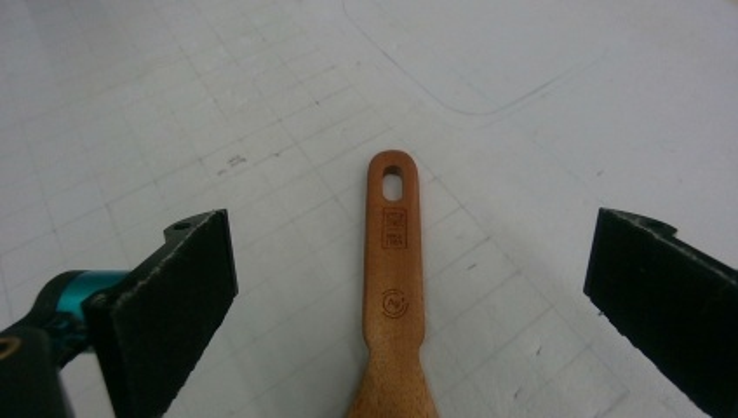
how far away is the spot at pixel <197, 195> from the camera in this shot
Report lengths in centimetres.
=> 18.4cm
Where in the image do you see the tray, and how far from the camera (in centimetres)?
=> I'd need a view that shows the tray, and this one doesn't.
Find a handle. Give the pixel, then the depth in centimetres.
=> <394, 262>, 15.9cm
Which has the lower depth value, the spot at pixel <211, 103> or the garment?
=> This photo doesn't show any garment.
